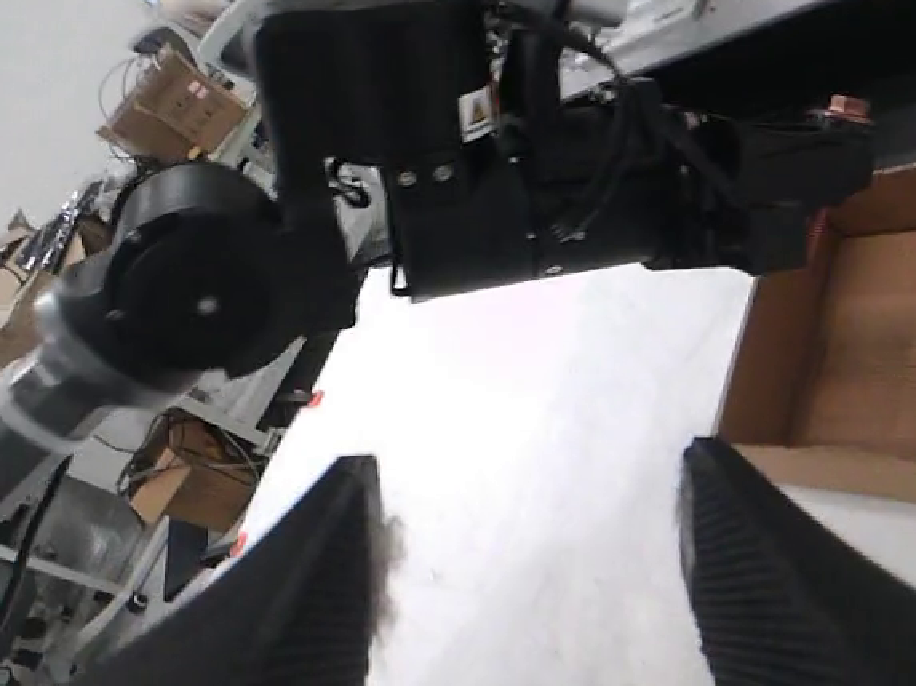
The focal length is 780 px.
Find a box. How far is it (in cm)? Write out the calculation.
Position in the image: (176, 111)
Endpoints: (146, 154), (208, 77)
Apparent size = √((208 − 146)² + (154 − 77)²) = 99 px
Real size ≈ 32.2 cm
Distance from the camera = focal length × real size ÷ apparent size = 780 × 32.2 ÷ 99 = 253.7 cm
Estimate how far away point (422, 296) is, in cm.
29.3
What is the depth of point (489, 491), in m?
0.53
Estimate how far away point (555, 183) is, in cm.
28.3
